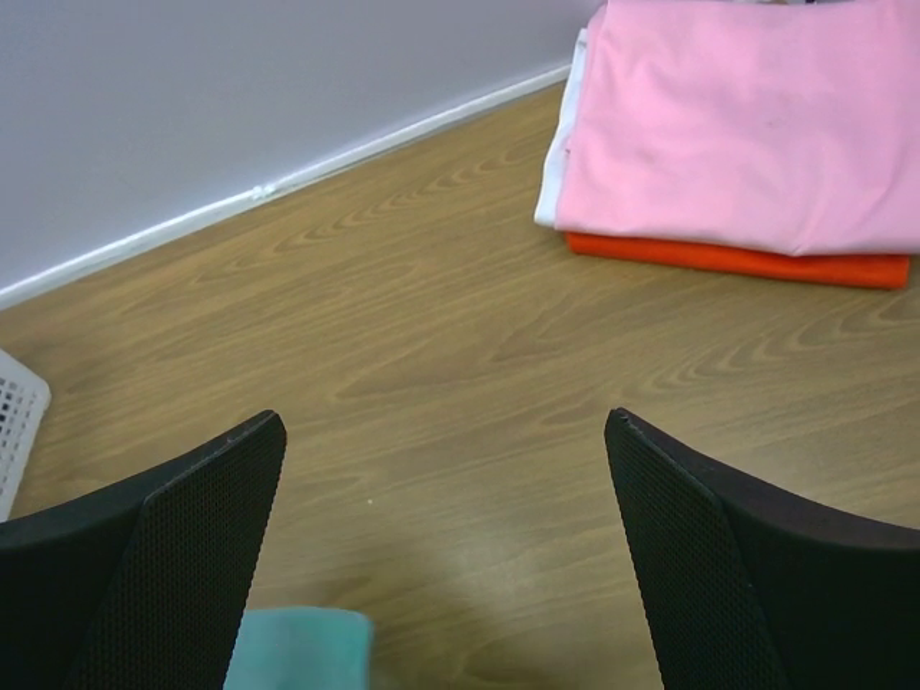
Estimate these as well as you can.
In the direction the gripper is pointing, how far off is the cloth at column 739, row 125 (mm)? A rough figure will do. about 280 mm
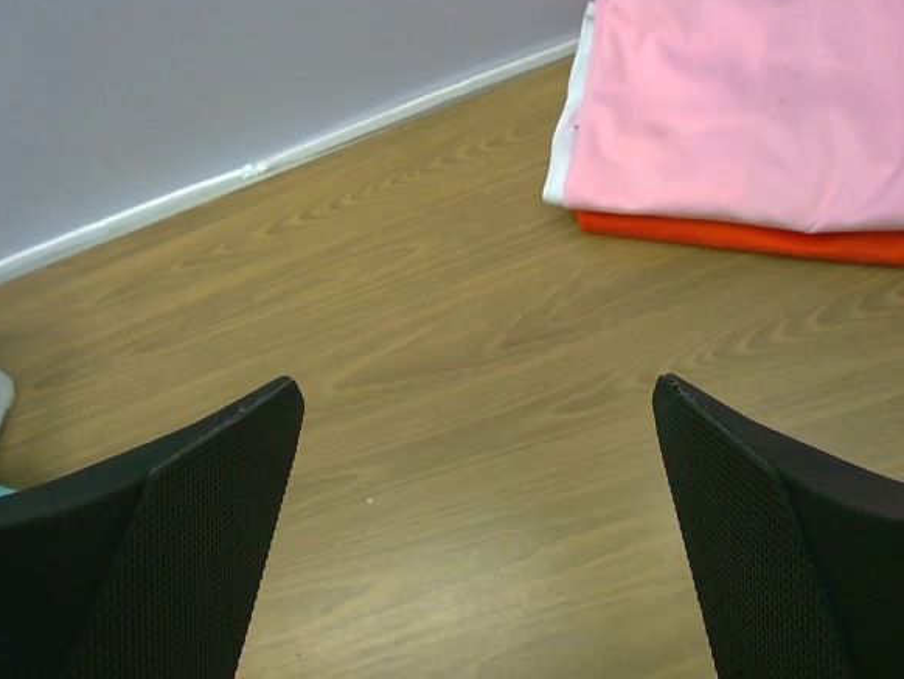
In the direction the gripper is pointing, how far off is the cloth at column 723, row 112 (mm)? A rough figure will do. about 280 mm
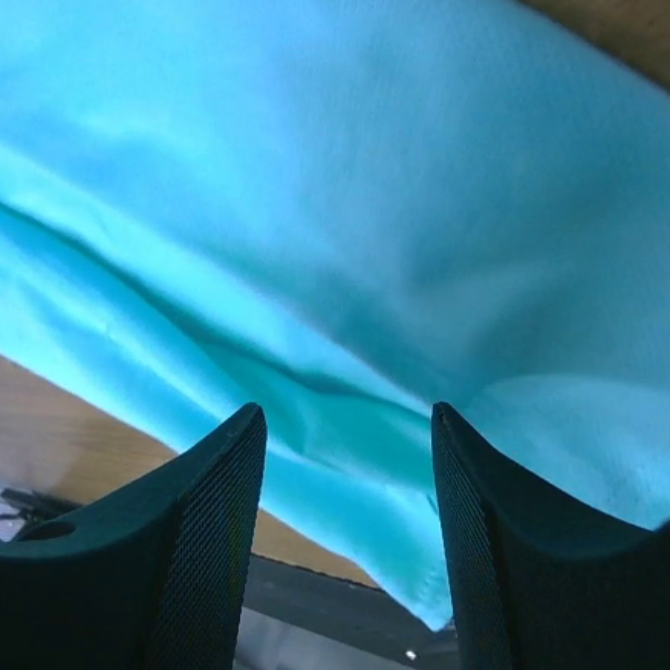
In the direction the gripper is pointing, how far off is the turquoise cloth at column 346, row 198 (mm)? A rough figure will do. about 30 mm
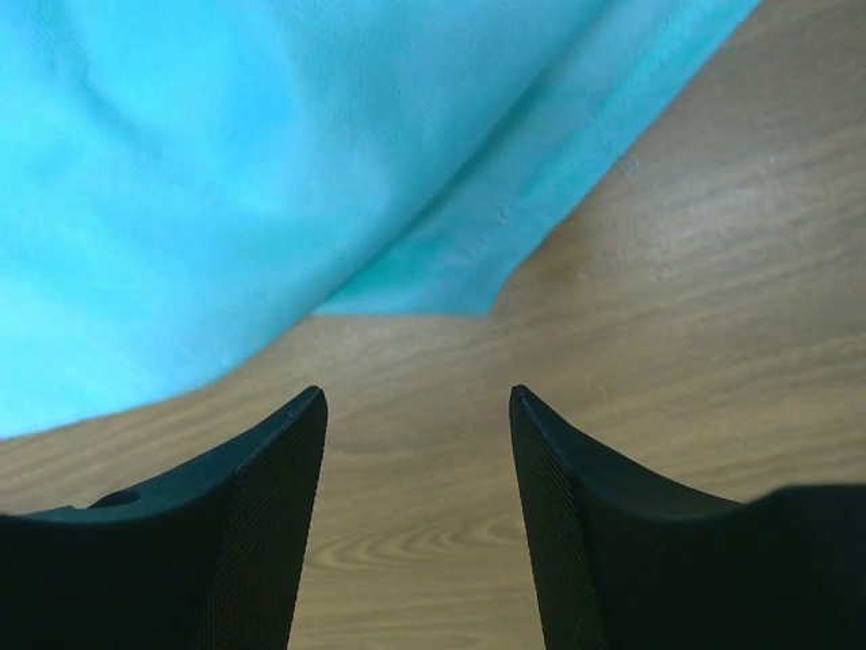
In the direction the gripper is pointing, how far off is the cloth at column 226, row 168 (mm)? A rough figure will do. about 53 mm
